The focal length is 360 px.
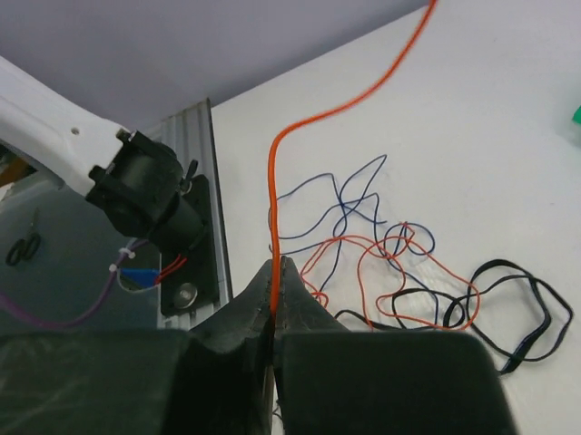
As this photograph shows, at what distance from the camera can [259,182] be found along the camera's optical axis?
473mm

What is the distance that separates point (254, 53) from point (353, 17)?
16.8cm

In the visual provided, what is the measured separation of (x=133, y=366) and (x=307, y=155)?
1.476ft

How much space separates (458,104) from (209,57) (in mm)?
384

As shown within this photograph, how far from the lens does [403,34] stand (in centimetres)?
54.6

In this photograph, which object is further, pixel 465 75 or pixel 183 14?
pixel 183 14

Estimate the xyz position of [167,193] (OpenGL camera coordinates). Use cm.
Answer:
(-12.3, 2.6, -35.4)

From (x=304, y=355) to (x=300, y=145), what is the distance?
46.7 centimetres

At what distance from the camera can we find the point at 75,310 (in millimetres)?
459

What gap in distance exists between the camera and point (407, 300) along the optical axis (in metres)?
0.32

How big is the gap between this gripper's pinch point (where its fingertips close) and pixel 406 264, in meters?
0.22

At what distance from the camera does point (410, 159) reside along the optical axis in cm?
40.6

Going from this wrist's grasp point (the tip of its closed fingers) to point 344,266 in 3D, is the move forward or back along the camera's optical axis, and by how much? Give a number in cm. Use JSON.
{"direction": "forward", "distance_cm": 21.0}

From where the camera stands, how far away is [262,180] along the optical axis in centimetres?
47.3

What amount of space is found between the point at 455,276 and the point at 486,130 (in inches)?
7.14

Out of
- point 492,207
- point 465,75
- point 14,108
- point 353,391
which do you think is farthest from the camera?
point 465,75

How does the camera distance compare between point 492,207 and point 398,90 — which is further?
point 398,90

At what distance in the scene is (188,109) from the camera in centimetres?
63.5

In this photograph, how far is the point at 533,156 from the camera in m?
0.35

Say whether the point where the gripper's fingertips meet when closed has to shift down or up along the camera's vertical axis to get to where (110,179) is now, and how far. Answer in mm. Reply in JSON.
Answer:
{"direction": "up", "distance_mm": 55}

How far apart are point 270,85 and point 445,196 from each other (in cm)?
36.1

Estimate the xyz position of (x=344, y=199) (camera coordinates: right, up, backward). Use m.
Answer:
(0.059, 0.023, -0.407)

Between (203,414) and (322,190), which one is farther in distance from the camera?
(322,190)

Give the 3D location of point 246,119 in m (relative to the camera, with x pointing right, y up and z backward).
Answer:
(-0.072, 0.159, -0.564)

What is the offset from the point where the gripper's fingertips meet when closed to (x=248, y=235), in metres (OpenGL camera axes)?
(-0.047, 0.001, -0.279)

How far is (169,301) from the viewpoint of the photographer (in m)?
0.40

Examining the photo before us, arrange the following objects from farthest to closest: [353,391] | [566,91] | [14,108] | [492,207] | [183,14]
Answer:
[183,14] > [566,91] > [492,207] > [14,108] > [353,391]
